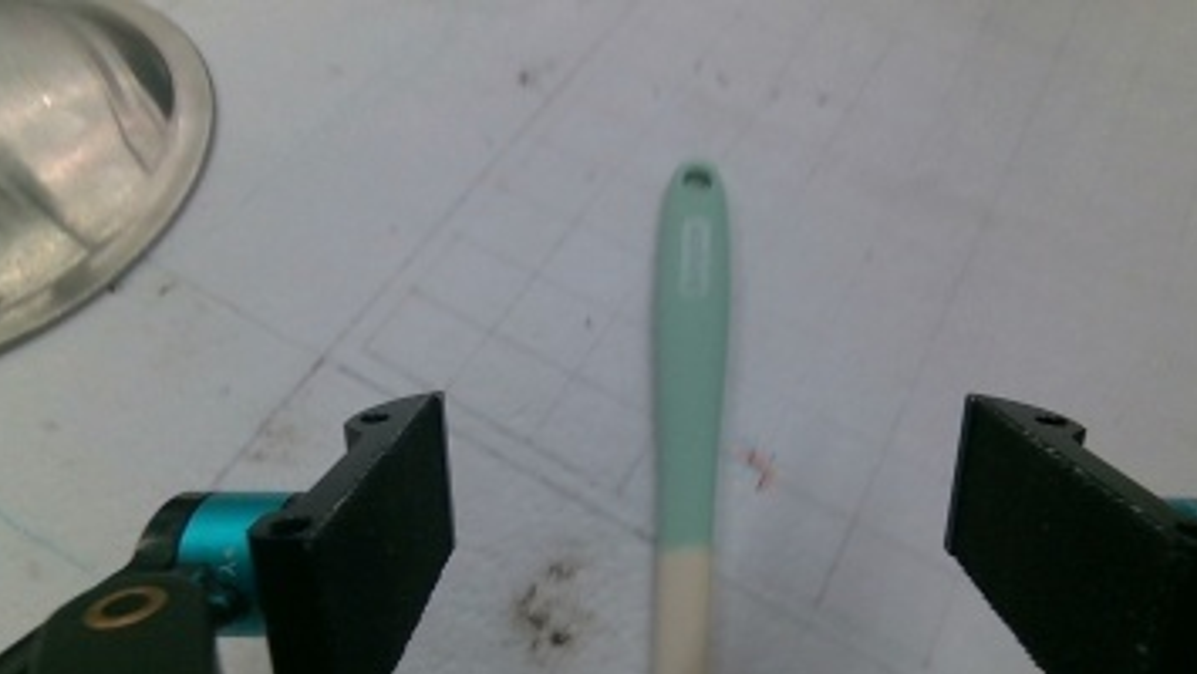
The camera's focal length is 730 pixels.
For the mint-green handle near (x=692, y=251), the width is 0.6 inches.
